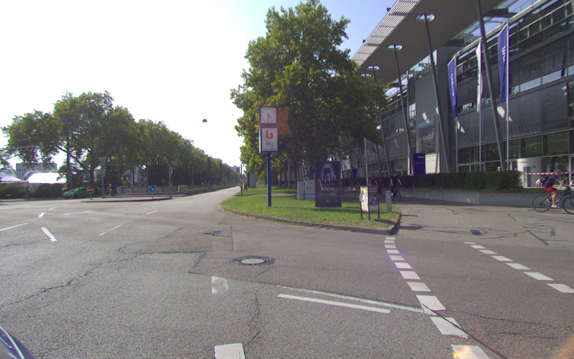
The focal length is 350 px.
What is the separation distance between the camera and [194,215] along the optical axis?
640 inches

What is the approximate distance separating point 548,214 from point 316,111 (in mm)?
17536

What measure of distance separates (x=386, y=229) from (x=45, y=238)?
9549mm

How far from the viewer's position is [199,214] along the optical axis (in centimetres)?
1674

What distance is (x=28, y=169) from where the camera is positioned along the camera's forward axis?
52.4 metres

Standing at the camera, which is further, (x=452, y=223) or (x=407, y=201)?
(x=407, y=201)

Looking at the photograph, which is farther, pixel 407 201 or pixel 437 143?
pixel 437 143

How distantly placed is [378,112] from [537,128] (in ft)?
45.8

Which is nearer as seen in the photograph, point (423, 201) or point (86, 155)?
point (423, 201)

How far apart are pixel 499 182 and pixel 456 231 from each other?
10546mm

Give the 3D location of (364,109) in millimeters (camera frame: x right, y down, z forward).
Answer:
(6242, -5425, 27753)

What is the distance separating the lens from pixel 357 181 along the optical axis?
4223 centimetres

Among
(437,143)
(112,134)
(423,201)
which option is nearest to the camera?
(423,201)

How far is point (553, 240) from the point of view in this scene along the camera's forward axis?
9.00 m

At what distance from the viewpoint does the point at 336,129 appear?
27.7 m

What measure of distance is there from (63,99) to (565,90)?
7083 centimetres

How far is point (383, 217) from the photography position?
12.9 meters

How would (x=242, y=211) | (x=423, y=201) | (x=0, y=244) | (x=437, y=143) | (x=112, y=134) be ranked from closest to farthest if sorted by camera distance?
1. (x=0, y=244)
2. (x=242, y=211)
3. (x=423, y=201)
4. (x=437, y=143)
5. (x=112, y=134)

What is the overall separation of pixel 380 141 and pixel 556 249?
23.9 metres

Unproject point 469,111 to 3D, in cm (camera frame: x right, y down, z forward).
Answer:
(2163, -775, 4061)

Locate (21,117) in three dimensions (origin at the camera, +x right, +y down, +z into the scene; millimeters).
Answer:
(-37927, -8657, 50386)

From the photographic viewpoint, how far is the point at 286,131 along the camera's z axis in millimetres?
28085

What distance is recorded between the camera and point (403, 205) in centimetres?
1965
